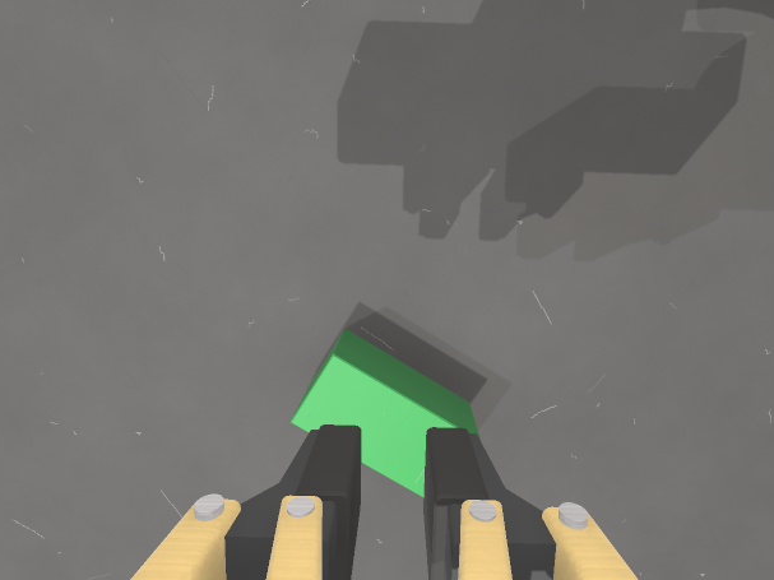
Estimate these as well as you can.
Is the block near (381, 407) beyond where the jaws end up after a 0.044 m advance along their pointing direction? True or false?
true

pointing line of jaws within 0.049 m of the block near (381, 407)
True or false?
true

Left/right offset of the spot at (514, 3) with respect to the end effector? [m] Round it.
right 0.06

How much must you move, and which ways, to put your fingers on the spot at (339, 282)? [m] Round it.
left 0.03 / up 0.02 / forward 0.13

my fingertips and the spot at (444, 375): how far apart? [m] Round it. Digits only.
0.13

So how far away from us is the spot at (514, 3) in this picture? [m] Round it. Digits only.
0.20

